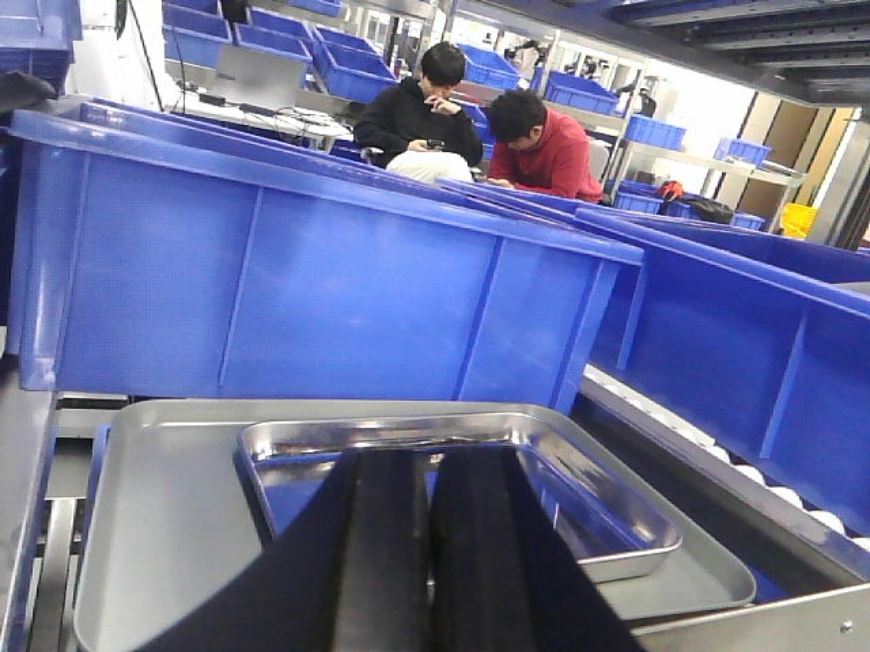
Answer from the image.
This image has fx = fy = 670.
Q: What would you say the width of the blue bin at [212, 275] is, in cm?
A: 17 centimeters.
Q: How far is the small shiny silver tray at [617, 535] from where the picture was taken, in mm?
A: 453 millimeters.
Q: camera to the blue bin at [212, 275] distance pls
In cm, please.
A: 46 centimeters.
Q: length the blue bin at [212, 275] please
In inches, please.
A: 18 inches.
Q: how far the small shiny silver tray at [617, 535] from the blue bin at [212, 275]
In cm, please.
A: 32 centimeters.
